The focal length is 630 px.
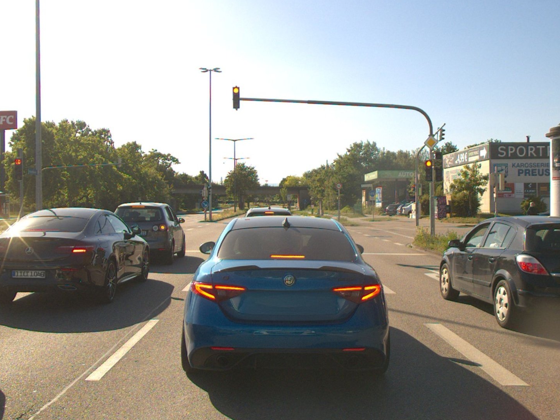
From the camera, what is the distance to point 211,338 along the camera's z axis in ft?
16.2

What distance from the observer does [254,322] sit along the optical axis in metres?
4.98

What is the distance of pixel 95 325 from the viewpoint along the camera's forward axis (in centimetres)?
812

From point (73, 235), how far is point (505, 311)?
6.11 m

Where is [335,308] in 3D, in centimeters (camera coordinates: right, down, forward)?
(45, 75, 502)

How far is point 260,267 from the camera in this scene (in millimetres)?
5009

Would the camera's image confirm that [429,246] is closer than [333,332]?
No

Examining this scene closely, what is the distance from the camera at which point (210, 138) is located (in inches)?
2435

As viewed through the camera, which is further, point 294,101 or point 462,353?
point 294,101

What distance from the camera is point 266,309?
4980mm

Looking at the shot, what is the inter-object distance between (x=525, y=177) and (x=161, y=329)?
2108 inches

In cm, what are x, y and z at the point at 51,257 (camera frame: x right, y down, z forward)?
(-325, 64, 896)

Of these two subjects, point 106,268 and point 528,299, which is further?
point 106,268

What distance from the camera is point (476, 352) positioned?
22.1 ft

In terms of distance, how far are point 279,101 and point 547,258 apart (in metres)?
18.3

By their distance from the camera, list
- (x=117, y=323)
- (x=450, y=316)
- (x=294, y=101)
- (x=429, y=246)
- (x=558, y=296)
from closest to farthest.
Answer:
(x=558, y=296)
(x=117, y=323)
(x=450, y=316)
(x=429, y=246)
(x=294, y=101)

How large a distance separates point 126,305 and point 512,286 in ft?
18.6

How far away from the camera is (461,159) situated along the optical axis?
6372cm

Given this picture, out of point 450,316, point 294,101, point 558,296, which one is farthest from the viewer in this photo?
point 294,101

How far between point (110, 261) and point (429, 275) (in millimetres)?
8033

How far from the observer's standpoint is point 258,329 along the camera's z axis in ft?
16.0

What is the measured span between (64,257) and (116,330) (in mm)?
1909

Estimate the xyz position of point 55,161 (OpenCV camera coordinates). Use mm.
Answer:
(-25304, -5157, 70795)
